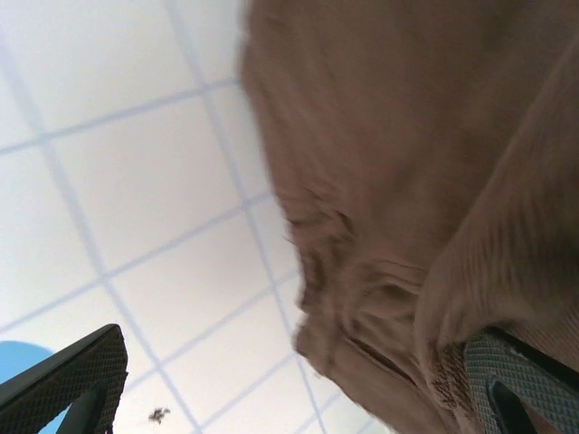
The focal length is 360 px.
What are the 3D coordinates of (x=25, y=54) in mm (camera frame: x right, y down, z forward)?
(-135, -85, 180)

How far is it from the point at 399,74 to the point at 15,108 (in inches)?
7.40

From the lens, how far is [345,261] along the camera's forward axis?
205 millimetres

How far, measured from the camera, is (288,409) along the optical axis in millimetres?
304

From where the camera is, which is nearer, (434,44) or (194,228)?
(434,44)

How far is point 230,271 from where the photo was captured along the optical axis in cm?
26.0

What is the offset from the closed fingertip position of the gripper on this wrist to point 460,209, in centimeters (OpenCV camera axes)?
(6.5, -3.7, 4.1)

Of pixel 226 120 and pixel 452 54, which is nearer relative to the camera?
pixel 452 54

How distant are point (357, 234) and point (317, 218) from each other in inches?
1.38

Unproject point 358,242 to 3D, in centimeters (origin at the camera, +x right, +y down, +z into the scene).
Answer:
(3.8, 1.2, 19.2)

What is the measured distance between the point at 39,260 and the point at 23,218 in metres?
0.02

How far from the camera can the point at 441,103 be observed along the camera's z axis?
125 millimetres

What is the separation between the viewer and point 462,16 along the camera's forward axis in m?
0.11

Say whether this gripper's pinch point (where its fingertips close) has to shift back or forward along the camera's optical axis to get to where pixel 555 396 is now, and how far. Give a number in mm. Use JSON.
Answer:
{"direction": "back", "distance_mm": 33}

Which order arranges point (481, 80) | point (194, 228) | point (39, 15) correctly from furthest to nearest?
point (194, 228)
point (39, 15)
point (481, 80)

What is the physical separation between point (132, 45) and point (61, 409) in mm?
203

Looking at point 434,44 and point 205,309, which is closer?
point 434,44

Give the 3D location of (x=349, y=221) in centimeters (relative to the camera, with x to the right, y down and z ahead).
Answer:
(3.3, 0.0, 19.2)

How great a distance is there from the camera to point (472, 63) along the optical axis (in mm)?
113

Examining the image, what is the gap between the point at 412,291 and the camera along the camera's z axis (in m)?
0.17

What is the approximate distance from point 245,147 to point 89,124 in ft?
0.33

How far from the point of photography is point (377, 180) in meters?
0.16

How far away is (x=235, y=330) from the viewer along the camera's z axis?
0.877 ft

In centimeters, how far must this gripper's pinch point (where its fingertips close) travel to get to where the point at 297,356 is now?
22.5

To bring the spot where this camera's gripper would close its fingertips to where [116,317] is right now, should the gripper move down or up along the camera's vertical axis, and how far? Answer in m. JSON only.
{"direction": "down", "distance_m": 0.027}

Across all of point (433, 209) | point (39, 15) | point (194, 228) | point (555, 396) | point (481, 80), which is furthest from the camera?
point (194, 228)

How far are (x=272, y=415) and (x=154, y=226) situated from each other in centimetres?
18.9
